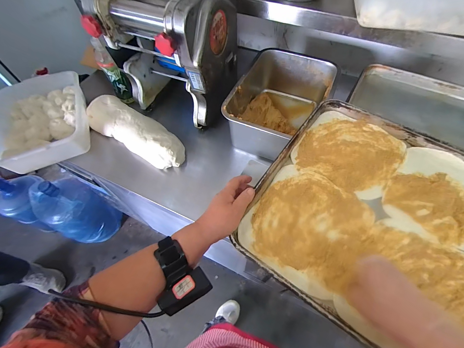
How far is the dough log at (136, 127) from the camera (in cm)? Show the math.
Edges: (89, 103), (184, 161)
Physical size: about 35.9 cm
Apparent size = sqrt((184 - 89)^2 + (161 - 103)^2) = 111 px
Focal length: about 220 px
Distance = focal length * physical size / apparent size = 220 * 35.9 / 111 = 71.2 cm
